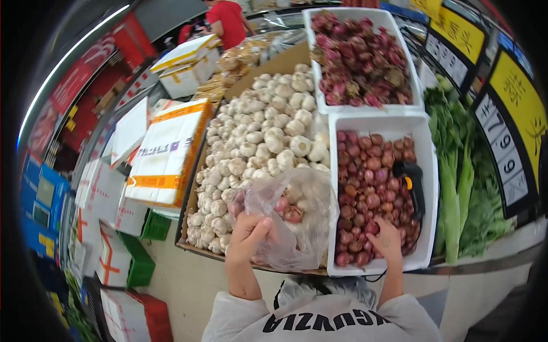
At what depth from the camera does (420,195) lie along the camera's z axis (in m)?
0.373

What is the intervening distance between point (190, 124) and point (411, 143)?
2.896ft

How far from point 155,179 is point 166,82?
1.099 meters

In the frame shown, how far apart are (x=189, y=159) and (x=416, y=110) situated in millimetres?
826

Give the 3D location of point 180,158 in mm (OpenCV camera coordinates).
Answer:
(-438, -64, 638)

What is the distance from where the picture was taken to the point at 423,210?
14.24 inches

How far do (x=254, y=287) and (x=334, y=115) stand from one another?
44.1 centimetres

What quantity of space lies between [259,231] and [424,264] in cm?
43.0

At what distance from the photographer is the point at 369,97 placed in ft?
1.167

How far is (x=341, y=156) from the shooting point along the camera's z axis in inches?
18.91

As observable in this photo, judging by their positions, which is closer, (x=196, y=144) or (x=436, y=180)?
(x=436, y=180)

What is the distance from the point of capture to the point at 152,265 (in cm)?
130.2

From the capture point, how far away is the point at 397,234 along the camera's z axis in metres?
0.342

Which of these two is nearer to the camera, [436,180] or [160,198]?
[436,180]

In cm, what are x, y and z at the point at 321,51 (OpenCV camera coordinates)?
(8.7, -29.6, 34.4)

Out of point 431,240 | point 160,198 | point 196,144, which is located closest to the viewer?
point 431,240

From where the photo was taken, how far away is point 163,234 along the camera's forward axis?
1468mm

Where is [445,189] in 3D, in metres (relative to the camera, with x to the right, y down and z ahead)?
(0.468, 0.047, 0.354)

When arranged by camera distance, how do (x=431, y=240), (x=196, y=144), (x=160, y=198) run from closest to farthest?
(x=431, y=240)
(x=160, y=198)
(x=196, y=144)

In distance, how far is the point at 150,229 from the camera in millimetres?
1290

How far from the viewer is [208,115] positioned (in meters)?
0.775

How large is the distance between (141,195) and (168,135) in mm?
314
